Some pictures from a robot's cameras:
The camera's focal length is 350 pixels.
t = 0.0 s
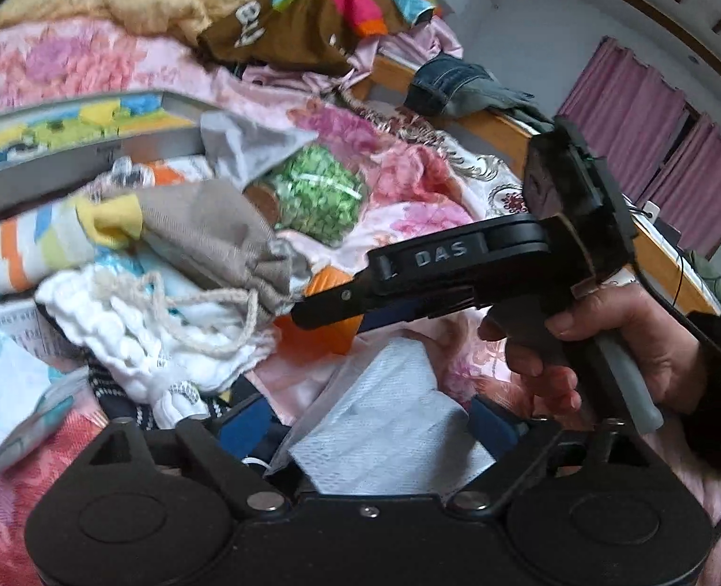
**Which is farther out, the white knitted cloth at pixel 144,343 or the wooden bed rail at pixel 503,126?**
The wooden bed rail is deeper.

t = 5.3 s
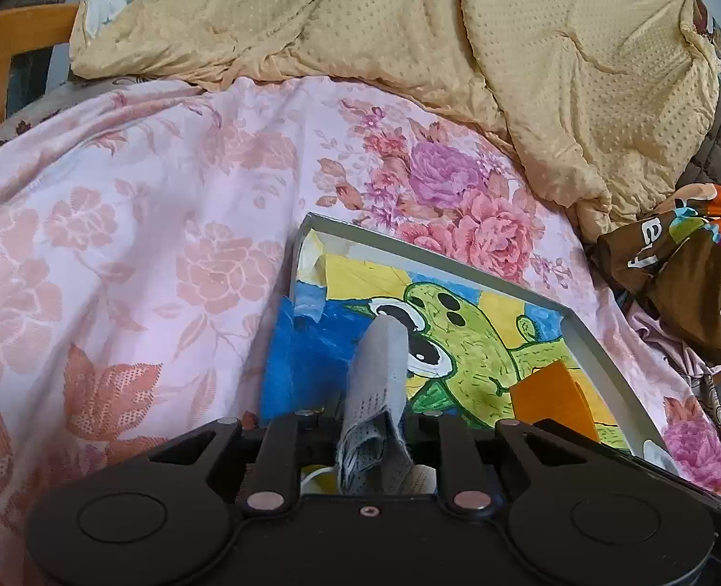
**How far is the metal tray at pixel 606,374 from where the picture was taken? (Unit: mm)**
Roughly 325 millimeters from the viewpoint.

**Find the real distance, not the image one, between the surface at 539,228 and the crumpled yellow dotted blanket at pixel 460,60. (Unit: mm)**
Best guess: 329 millimeters.

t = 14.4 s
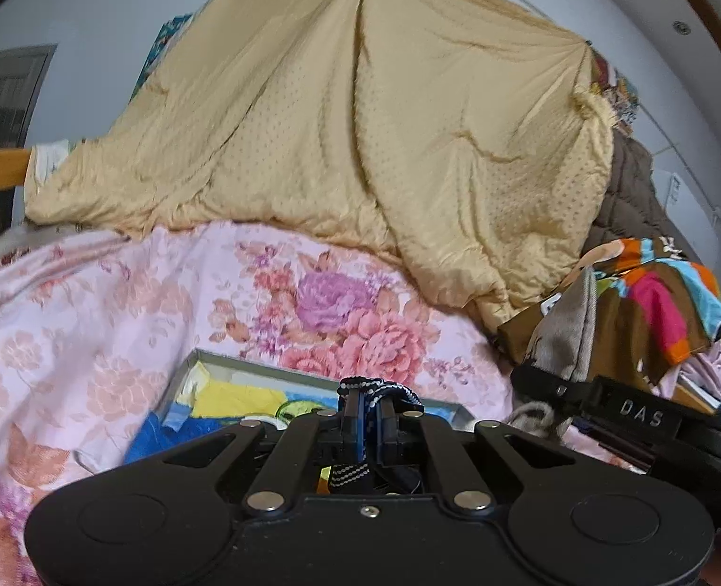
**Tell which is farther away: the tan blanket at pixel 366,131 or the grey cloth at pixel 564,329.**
I'd go with the tan blanket.

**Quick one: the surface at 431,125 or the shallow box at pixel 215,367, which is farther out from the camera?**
The surface at 431,125 sits farther back.

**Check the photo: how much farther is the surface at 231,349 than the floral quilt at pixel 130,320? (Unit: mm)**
By about 83 millimeters.

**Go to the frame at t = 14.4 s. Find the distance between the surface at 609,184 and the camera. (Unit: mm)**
The camera is 640 millimeters from the surface at 609,184.

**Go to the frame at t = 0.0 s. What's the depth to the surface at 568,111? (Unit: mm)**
The depth is 2099 millimeters.

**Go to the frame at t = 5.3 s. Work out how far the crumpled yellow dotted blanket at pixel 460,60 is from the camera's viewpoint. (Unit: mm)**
I'd say 510 millimeters.

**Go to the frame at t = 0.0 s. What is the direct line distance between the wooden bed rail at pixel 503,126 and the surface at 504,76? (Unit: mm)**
Approximately 2479 millimeters.

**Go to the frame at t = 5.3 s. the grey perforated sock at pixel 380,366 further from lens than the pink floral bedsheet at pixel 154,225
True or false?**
False

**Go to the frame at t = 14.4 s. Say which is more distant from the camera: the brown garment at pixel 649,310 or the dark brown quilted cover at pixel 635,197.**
It's the dark brown quilted cover.

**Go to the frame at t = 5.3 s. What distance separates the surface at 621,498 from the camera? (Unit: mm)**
About 46 millimeters.

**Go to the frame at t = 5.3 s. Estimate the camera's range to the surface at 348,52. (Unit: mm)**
It's 441 millimeters away.

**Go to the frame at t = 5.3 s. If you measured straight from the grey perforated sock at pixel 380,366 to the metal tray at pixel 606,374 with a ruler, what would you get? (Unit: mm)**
Somewhere around 350 millimeters.

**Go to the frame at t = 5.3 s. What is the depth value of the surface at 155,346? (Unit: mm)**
Around 149 millimeters.

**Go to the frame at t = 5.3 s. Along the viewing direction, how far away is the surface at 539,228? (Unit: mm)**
The camera is 507 millimeters from the surface at 539,228.

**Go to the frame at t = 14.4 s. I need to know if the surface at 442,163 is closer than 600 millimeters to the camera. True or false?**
False

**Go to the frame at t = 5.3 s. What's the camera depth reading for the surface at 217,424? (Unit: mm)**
It's 89 millimeters away.

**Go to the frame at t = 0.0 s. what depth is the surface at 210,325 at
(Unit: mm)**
Close to 159 millimeters.

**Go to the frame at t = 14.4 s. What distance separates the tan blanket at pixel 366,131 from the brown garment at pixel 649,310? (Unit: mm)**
Best guess: 687 millimeters.

